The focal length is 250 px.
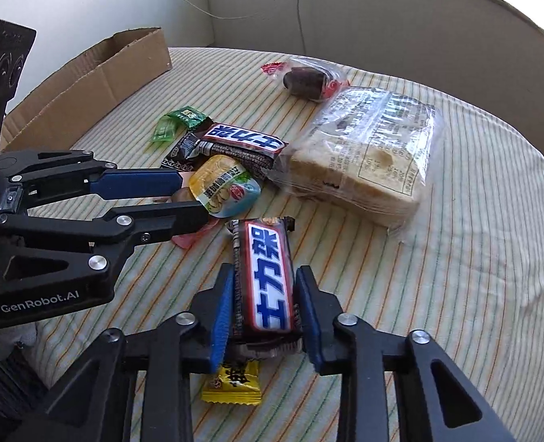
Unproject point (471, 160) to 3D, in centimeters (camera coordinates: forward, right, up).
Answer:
(16.5, 17.9, 5.1)

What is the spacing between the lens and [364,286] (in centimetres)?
12.4

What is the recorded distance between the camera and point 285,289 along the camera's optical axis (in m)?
0.105

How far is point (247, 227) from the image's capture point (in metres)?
0.119

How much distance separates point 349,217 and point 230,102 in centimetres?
15.5

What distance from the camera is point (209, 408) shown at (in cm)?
9.4

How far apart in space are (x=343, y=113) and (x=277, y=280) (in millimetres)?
112

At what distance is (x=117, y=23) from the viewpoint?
1.055 ft

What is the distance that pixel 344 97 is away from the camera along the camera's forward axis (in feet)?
0.536

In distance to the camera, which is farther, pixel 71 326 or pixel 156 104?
pixel 156 104

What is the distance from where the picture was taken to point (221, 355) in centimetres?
7.3

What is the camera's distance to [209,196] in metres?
0.141

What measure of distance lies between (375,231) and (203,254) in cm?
10.2

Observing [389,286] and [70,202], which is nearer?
[389,286]

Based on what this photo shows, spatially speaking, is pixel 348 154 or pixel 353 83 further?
pixel 353 83

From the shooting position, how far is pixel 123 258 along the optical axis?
0.085 meters

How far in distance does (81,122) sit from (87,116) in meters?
0.010

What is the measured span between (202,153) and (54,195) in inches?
4.09

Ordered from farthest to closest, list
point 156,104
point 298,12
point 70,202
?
point 298,12 > point 156,104 > point 70,202

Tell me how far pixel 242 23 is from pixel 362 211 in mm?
683

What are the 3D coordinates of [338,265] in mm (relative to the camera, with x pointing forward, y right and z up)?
(132, 37, -25)

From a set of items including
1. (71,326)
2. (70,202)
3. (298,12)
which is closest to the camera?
(71,326)

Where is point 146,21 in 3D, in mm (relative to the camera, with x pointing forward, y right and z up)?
(382, -287, 460)
